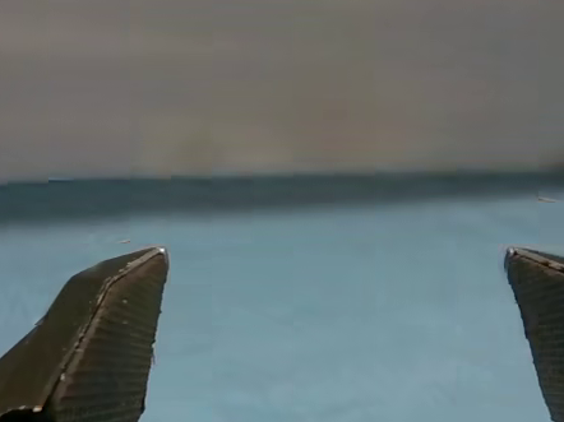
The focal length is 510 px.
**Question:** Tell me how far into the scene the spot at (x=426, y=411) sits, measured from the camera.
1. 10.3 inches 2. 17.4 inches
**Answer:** 1.

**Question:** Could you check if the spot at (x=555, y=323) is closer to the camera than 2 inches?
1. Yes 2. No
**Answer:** 2.

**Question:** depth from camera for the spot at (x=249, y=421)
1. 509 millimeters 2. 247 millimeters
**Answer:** 2.

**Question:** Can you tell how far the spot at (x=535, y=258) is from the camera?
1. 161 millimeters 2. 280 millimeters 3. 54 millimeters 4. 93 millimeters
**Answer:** 4.

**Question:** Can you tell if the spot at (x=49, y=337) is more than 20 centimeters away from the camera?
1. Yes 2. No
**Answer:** 2.

